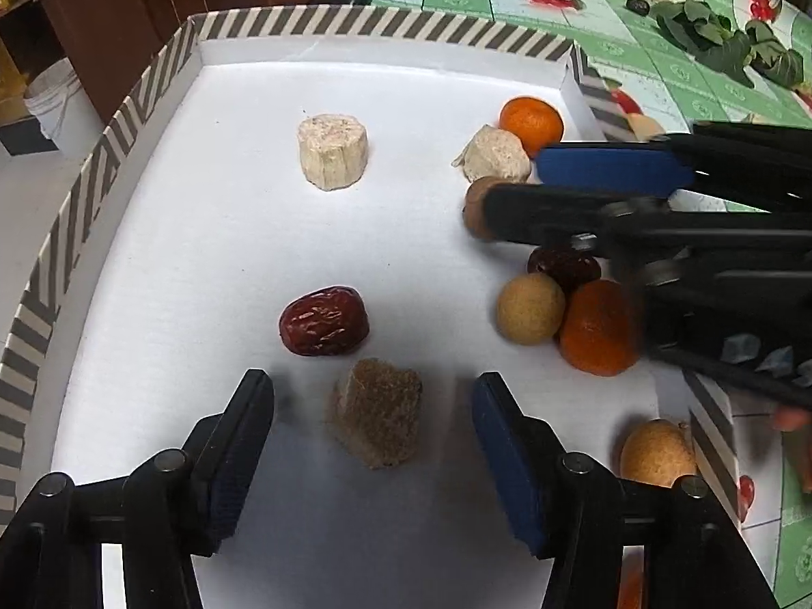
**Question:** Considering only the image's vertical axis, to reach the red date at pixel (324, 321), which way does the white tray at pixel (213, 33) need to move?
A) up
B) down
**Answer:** B) down

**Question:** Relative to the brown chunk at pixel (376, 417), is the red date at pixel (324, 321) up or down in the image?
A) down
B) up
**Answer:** B) up

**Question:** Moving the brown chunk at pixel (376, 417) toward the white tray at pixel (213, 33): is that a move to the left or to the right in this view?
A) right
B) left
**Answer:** B) left

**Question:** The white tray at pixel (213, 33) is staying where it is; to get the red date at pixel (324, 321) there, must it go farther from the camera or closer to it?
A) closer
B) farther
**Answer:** B) farther

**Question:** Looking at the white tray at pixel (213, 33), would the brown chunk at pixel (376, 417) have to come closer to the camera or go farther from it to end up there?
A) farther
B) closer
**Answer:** A) farther

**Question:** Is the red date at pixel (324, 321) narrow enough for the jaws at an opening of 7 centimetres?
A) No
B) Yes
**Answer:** B) Yes

